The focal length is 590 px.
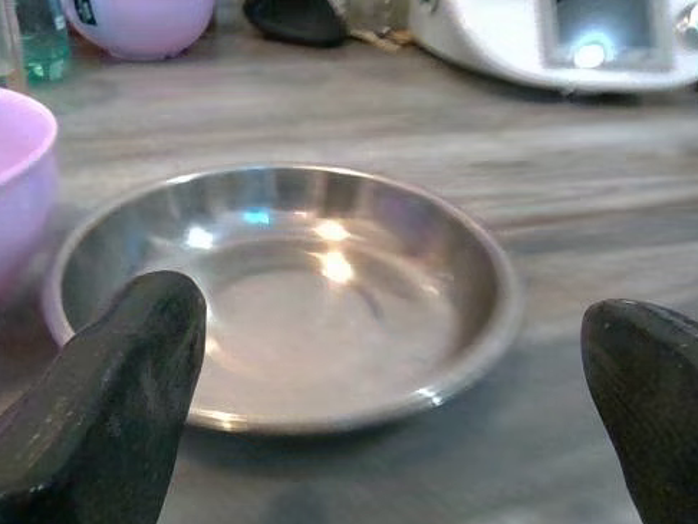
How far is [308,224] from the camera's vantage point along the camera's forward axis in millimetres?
253

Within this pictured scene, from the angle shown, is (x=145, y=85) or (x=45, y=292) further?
(x=145, y=85)

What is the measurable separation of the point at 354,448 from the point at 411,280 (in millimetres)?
81

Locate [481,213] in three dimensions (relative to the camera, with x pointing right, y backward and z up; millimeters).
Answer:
(69, -304, 25)

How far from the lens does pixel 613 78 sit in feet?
1.573

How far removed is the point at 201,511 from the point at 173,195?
0.432 feet

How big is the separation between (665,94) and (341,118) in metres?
0.328

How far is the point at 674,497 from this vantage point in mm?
75

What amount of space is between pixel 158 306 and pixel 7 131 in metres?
0.174

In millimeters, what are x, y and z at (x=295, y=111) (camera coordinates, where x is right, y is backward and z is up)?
(-39, -427, 109)

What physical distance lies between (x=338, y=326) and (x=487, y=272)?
5.8 centimetres

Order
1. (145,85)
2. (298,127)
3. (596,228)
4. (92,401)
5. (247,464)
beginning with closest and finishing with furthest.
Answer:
(92,401)
(247,464)
(596,228)
(298,127)
(145,85)

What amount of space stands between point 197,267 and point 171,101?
0.244 meters

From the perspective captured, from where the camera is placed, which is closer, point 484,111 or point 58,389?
point 58,389

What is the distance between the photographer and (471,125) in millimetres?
429

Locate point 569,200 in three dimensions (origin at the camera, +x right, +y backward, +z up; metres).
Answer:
(0.124, -0.328, 0.035)

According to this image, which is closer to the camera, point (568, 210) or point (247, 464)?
point (247, 464)

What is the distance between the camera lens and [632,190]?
0.347m

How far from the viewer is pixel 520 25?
474 millimetres

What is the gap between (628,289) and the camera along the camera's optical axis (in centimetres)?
25.1

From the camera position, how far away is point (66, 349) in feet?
0.240

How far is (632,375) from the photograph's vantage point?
86mm

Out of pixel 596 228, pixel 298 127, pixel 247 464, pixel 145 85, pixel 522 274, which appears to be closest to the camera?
pixel 247 464
